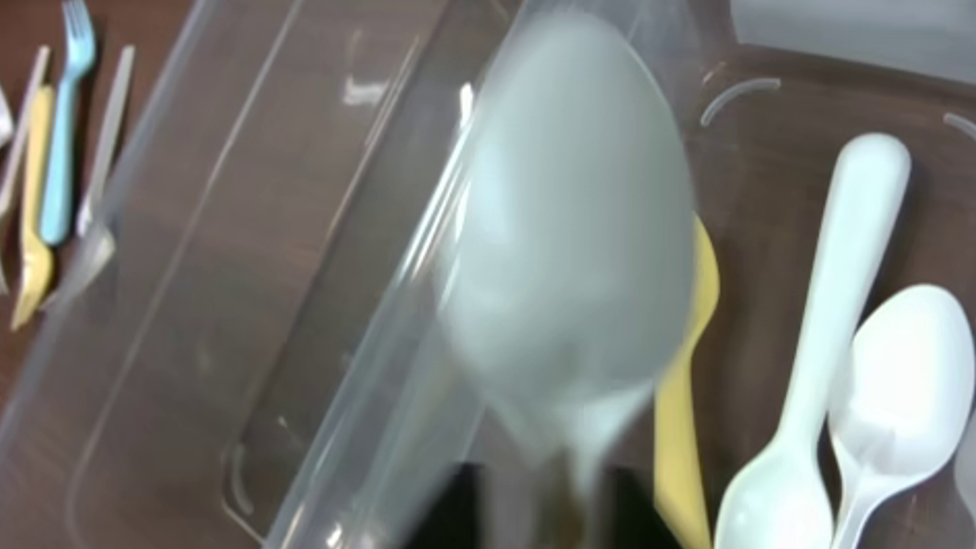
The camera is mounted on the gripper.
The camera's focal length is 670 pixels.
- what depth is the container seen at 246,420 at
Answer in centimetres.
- Somewhere near 31.2 centimetres.
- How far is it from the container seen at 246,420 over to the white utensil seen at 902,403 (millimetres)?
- Roughly 273 millimetres.
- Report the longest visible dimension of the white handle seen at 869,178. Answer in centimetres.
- Roughly 10.3 centimetres.
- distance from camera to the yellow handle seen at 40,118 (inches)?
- 16.4 inches from the camera.
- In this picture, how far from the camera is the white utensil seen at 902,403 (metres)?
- About 0.193 metres from the camera.
